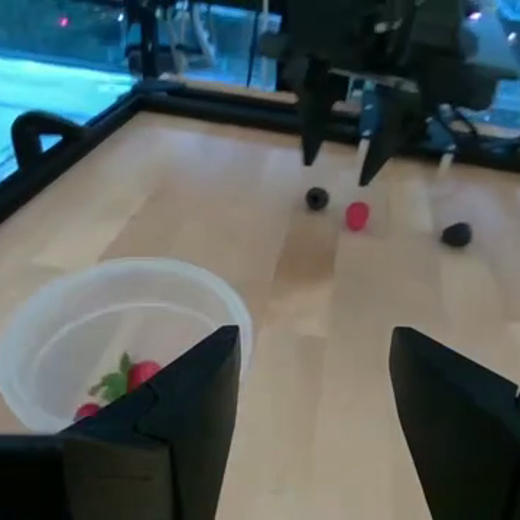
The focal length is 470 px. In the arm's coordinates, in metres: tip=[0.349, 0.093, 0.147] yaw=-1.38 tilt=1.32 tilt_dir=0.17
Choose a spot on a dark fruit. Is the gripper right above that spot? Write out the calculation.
Dark fruit: at (458, 233)
Going straight down, the gripper lands: below the image
Error right in the image ≈ 0.178 m
Error up in the image ≈ 0.309 m
Image right, in the arm's axes = (cos(yaw), sin(yaw)) = (cos(-1.38), sin(-1.38)) = (0.190, -0.982)
Image up, in the arm's axes = (-sin(yaw), cos(yaw)) = (0.982, 0.190)
Move = error right · image right + error up · image up = 0.178 · (0.190, -0.982) + 0.309 · (0.982, 0.190) = (0.337, -0.116) m
Target = tip + move = (0.349, 0.093) + (0.337, -0.116) = (0.686, -0.023) m
Length of the move = √(0.337² + (-0.116)²) = 0.356 m
Lined up (within 0.02 m)? 0.356 ≥ 0.02, so no
